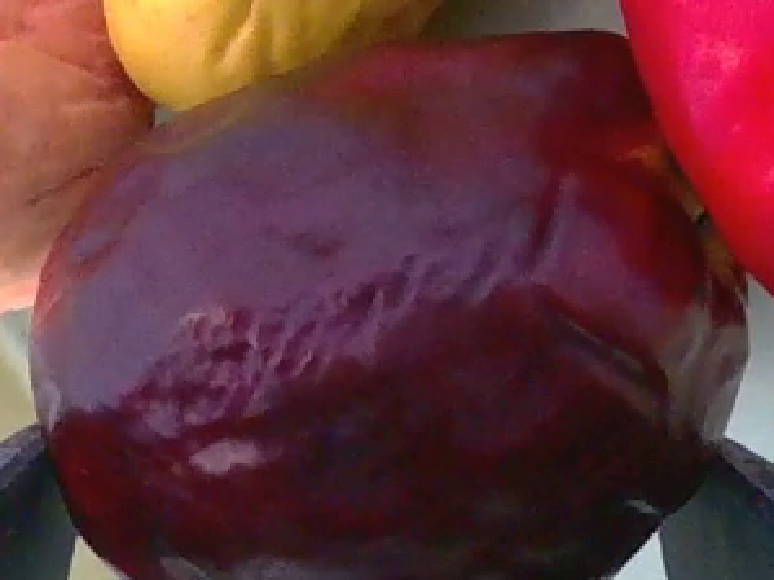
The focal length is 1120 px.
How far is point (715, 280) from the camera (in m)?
0.106
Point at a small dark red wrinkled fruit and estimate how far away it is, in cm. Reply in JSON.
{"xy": [389, 306], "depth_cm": 9.7}
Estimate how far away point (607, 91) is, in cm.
10.6
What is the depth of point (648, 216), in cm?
10.1
